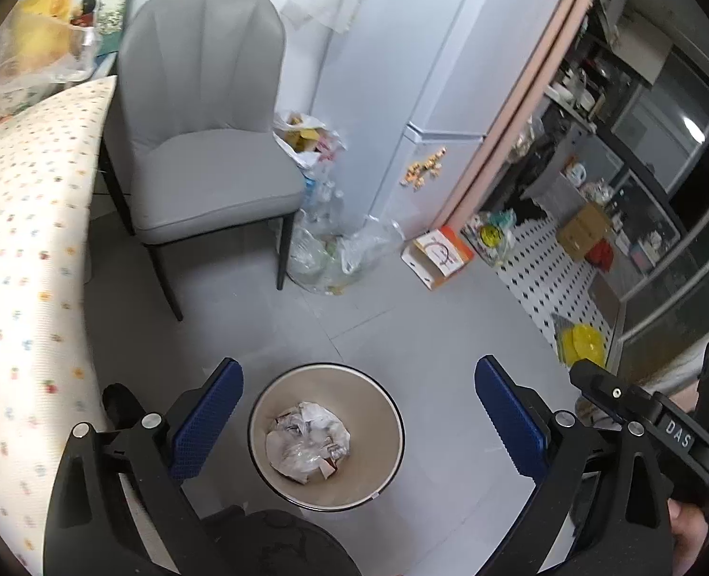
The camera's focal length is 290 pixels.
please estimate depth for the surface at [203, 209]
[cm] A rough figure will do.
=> Roughly 54 cm from the viewpoint.
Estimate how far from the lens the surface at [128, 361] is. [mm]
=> Approximately 684 mm.
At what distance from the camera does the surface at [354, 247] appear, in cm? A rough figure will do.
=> I'd say 88 cm.
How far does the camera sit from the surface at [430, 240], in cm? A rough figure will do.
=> Somewhere near 120 cm.
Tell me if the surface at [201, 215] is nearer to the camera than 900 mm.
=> yes
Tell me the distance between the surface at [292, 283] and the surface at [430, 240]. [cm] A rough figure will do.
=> Approximately 60 cm.
